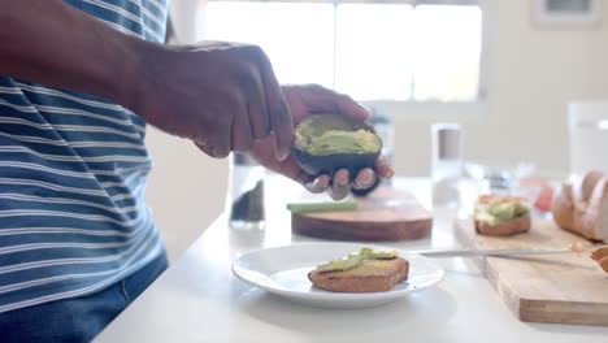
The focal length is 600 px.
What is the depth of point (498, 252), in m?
0.838
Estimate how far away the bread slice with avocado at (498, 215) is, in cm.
101.9
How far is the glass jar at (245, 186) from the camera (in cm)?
118.7
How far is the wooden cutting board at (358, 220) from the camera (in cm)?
107.8
